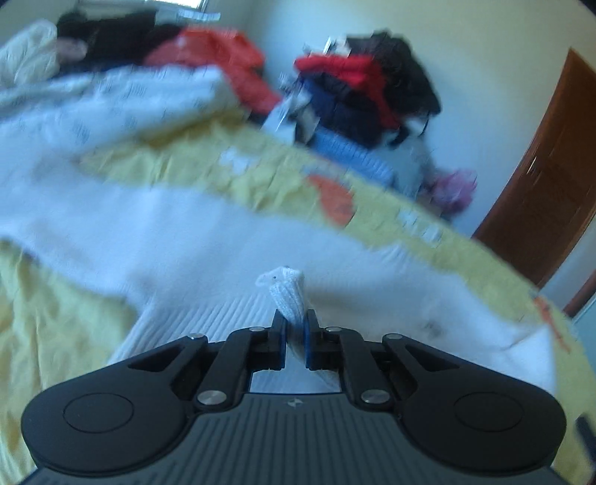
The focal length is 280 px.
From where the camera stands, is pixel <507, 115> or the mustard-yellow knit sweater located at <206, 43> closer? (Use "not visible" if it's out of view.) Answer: not visible
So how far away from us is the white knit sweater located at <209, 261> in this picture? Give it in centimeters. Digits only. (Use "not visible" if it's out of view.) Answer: 23.1
